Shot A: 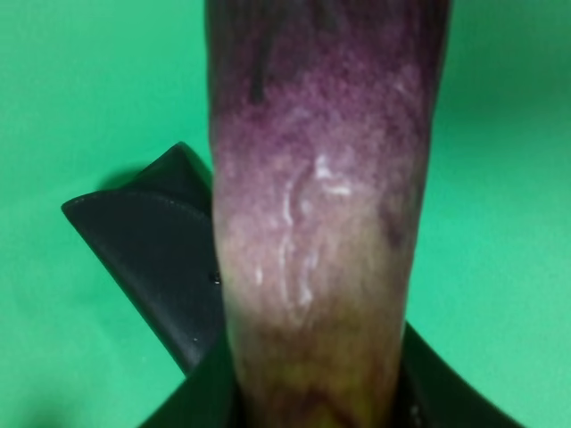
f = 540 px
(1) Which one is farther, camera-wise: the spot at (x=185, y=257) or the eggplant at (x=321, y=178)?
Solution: spot at (x=185, y=257)
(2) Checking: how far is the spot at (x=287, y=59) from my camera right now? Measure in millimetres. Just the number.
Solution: 65
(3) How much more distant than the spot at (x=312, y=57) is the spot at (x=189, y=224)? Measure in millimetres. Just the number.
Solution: 101
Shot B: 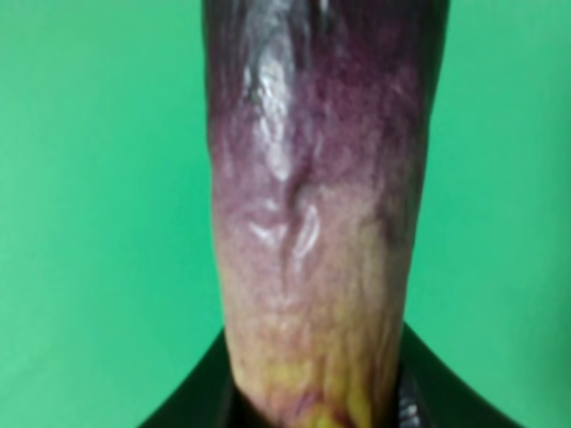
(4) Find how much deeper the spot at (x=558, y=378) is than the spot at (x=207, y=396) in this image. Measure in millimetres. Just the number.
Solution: 173
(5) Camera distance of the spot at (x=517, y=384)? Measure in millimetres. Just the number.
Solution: 252
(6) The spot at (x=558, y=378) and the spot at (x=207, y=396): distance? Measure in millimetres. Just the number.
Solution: 224
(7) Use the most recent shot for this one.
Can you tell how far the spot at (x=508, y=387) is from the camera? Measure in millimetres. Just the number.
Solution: 252
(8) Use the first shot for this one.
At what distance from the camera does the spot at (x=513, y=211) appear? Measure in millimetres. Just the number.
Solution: 189
